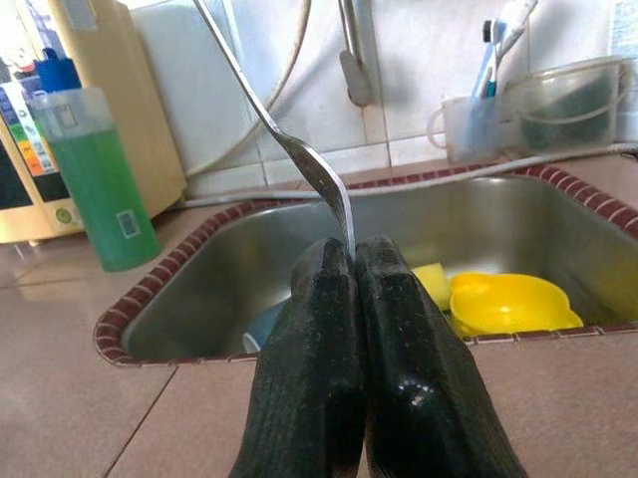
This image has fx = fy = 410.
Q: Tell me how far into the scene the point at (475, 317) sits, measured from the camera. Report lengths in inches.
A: 15.7 in
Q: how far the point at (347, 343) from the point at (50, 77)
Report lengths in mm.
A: 396 mm
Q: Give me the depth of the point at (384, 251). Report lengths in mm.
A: 90 mm
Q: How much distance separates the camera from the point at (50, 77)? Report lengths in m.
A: 0.343 m
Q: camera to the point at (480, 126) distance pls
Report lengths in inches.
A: 19.0 in
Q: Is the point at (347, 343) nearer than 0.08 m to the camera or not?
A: yes
